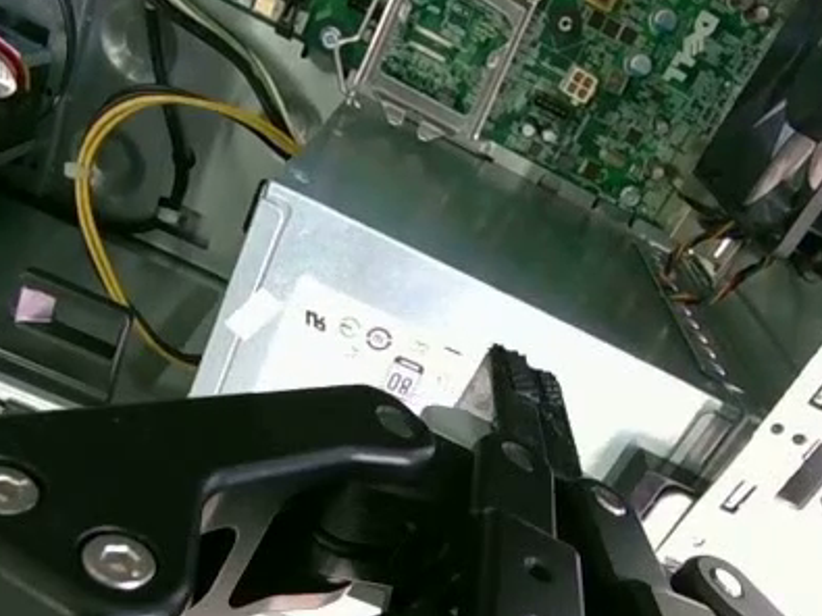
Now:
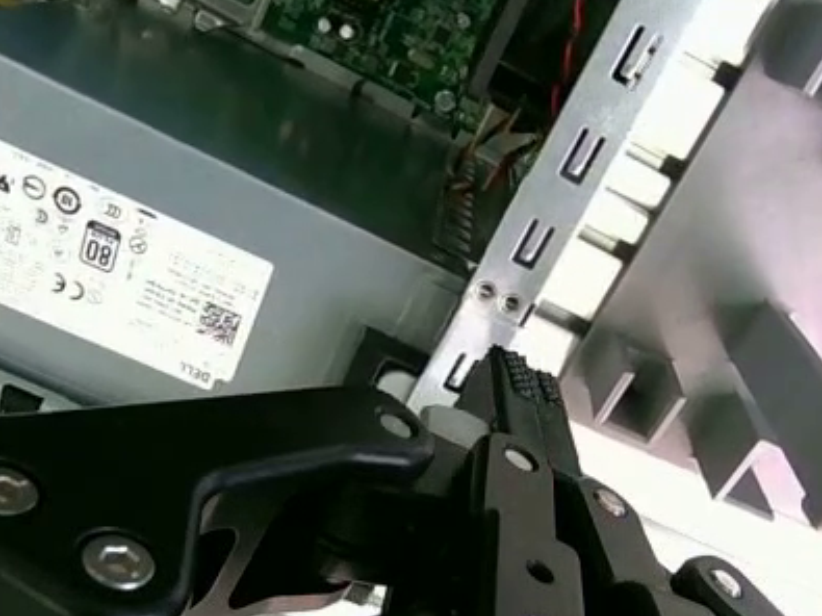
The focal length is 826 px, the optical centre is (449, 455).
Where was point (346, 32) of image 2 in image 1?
[548, 136]
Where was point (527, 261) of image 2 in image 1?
[820, 404]
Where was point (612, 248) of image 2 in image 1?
hidden
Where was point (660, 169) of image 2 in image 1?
hidden
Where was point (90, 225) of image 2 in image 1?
[396, 360]
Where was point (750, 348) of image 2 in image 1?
out of view
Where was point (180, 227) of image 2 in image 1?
hidden
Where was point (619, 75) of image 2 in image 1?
out of view
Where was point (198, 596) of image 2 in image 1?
on the gripper
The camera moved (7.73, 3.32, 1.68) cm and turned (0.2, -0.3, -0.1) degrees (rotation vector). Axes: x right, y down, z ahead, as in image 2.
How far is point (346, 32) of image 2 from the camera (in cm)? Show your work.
In image 1: (548, 136)
Lens distortion: small
Corrected for the turn = (548, 136) rotated by (-0.2, 0.3, 0.1) degrees = (553, 139)
Disparity in x = 553 - 346 = 207 px
Pixels from centre = 553 - 449 = 104 px
Depth = (focal length · move right - pixels from centre · move ahead) / disparity = (826 · 7.73 - 104 · 1.68) / 207 = (6384.98 - 174.72) / 207 = 6210.26 / 207 = 30.0 cm
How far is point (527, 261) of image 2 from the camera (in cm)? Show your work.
In image 1: (820, 404)
Lens distortion: small
Corrected for the turn = (820, 404) rotated by (-0.2, 0.3, 0.1) degrees = (825, 407)
Disparity in x = 825 - 527 = 298 px
Pixels from centre = 825 - 449 = 376 px
Depth = (focal length · move right - pixels from centre · move ahead) / disparity = (826 · 7.73 - 376 · 1.68) / 298 = (6384.98 - 631.68) / 298 = 5753.3 / 298 = 19.3 cm
